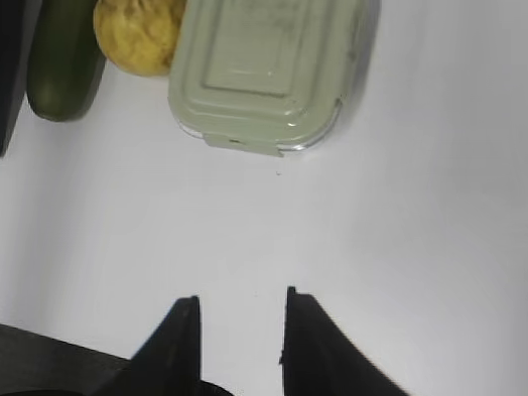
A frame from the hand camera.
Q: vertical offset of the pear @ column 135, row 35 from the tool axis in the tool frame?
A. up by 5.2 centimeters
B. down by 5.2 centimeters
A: A
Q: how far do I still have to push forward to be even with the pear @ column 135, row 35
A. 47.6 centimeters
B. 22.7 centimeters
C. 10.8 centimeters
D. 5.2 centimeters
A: B
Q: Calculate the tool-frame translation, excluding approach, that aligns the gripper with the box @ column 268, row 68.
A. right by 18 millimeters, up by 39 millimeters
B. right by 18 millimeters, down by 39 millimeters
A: A
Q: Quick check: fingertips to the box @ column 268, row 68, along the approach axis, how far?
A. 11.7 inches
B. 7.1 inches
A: B
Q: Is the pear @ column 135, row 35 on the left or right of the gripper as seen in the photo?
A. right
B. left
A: B
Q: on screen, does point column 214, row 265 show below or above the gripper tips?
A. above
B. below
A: A
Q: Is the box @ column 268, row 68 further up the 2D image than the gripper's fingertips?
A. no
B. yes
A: B
